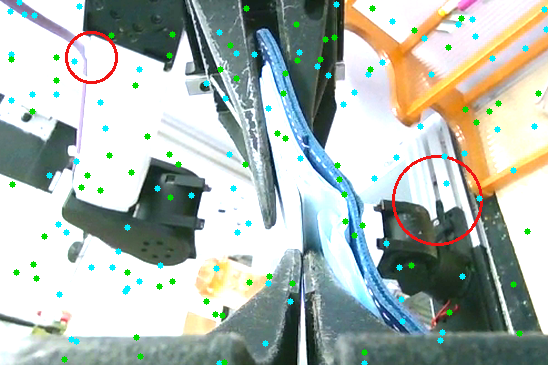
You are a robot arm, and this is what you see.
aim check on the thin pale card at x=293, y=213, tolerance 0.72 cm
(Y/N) N
